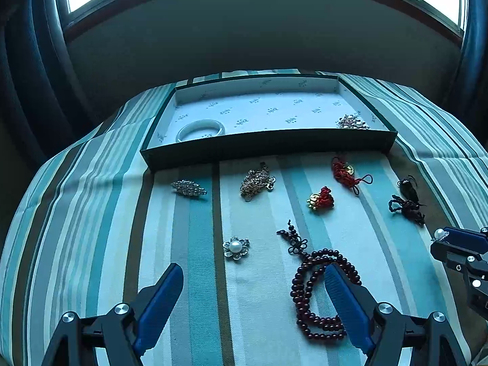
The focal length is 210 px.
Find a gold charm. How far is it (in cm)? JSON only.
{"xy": [257, 180], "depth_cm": 20.7}
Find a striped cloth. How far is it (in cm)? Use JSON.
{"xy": [97, 229], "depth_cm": 19.4}
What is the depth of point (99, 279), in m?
0.159
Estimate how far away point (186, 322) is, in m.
0.140
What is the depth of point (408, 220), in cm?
18.0
